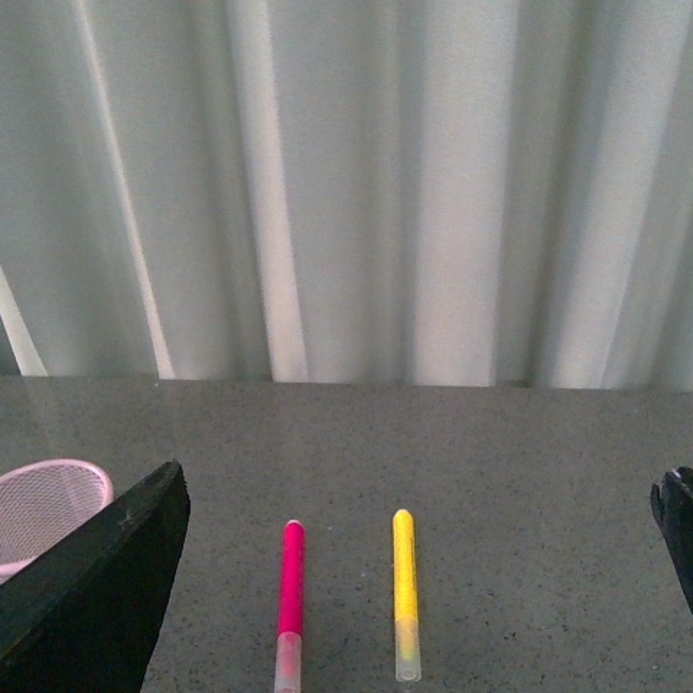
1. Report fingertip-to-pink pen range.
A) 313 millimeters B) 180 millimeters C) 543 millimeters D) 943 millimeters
A
